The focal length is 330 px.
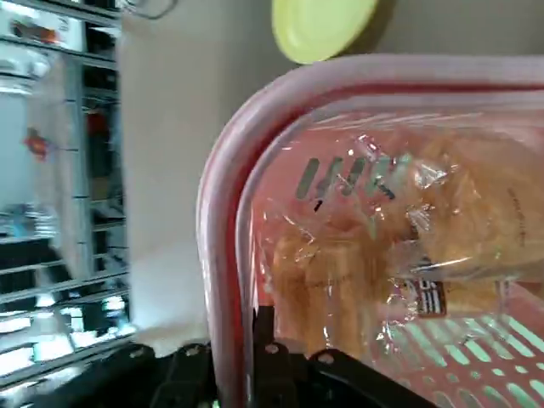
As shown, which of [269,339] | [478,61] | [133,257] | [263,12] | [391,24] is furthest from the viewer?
[133,257]

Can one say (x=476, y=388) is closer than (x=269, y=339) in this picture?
No

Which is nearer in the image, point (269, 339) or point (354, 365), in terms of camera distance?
point (354, 365)

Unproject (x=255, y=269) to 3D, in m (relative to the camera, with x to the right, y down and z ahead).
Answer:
(-0.012, 0.043, 0.225)

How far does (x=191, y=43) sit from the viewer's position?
0.726 metres

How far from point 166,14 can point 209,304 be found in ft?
2.967

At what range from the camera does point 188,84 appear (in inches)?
29.64

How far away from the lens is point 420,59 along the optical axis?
86 millimetres

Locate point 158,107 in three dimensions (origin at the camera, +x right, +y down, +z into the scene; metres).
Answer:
(-0.314, -0.268, 0.898)

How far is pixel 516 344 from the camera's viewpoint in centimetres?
23.8

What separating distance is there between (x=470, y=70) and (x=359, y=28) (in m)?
0.348

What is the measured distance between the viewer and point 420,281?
24.5cm

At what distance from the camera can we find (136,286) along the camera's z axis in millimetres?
1181

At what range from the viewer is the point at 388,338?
23.8 centimetres

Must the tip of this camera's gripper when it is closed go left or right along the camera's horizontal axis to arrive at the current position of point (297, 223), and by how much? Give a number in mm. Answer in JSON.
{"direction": "right", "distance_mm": 26}

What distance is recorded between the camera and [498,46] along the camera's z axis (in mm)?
294

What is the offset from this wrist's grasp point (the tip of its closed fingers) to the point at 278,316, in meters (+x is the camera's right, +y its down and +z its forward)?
(0.012, 0.020, 0.064)

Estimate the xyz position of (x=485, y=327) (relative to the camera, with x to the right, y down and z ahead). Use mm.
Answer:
(161, 93, 248)

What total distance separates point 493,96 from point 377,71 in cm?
3.3

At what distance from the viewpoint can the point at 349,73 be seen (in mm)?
87

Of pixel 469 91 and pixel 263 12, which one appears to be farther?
pixel 263 12

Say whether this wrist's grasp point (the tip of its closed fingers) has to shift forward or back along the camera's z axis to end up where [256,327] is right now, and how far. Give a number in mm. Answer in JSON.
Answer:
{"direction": "back", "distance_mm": 27}

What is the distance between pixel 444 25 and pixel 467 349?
0.301 metres

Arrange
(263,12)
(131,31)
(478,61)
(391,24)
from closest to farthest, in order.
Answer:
(478,61)
(391,24)
(263,12)
(131,31)

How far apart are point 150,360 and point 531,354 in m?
0.262

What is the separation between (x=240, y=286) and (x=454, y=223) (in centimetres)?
19.5

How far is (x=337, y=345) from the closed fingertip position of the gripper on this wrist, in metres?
0.098
